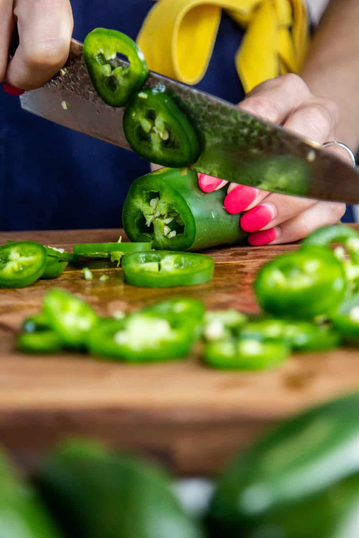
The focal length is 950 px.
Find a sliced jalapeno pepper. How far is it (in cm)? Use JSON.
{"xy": [178, 212], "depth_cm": 39.3}
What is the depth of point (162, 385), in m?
0.254
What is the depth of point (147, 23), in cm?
49.8
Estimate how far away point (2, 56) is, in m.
0.376
